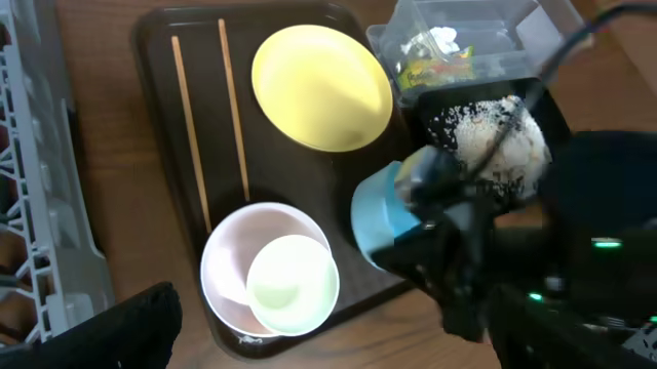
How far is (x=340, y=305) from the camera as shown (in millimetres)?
356

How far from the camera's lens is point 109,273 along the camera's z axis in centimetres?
30.0

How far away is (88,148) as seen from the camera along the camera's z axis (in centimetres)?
33.1

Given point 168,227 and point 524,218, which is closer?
point 168,227

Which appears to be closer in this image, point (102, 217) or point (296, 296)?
point (296, 296)

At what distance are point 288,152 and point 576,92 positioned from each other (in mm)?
577

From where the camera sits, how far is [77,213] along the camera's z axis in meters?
0.265

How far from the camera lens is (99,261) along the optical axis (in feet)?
0.923

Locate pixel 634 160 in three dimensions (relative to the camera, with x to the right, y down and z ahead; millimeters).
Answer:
(135, -11, 147)

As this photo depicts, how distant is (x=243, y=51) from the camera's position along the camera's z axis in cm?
42.4

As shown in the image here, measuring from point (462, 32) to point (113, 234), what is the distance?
1.913ft

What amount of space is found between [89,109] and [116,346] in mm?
362

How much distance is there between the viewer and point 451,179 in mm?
228

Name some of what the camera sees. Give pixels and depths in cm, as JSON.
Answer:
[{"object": "small white cup", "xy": [293, 284], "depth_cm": 26.6}]

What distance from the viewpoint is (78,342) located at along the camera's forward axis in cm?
6.3

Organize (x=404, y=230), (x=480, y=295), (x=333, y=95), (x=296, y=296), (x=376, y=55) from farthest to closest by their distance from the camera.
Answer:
(x=376, y=55) → (x=333, y=95) → (x=404, y=230) → (x=296, y=296) → (x=480, y=295)

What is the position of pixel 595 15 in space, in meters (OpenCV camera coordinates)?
(0.598, -0.384, 0.746)

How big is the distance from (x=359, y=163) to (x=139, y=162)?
0.248 metres
